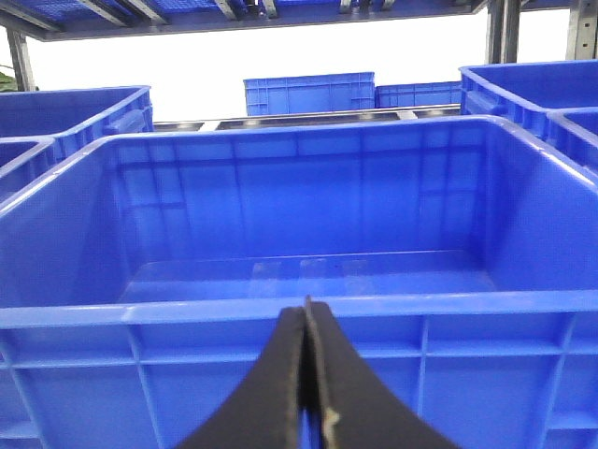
Which of these is closer to the viewer: the box at (374,332) or pixel (346,82)? Answer: the box at (374,332)
Please tell me whether pixel (298,188) or pixel (19,427) is farther from the camera. Answer: pixel (298,188)
Please report the distance between the lens and pixel (177,324). I need it in cm. Round it. Spell it out. Answer: twenty-two centimetres
Pixel (114,385) is it farther from camera than pixel (244,158)? Reply YES or NO. Answer: NO
What's the depth of pixel (576,40) in this frame? I need it in cm. Round it. Spell it out. Answer: one hundred thirty-six centimetres
Could you tell me how far apart pixel (576,40) and the box at (374,332) really are? I need it in cm. Round it. Spell it out. Answer: one hundred fifty centimetres
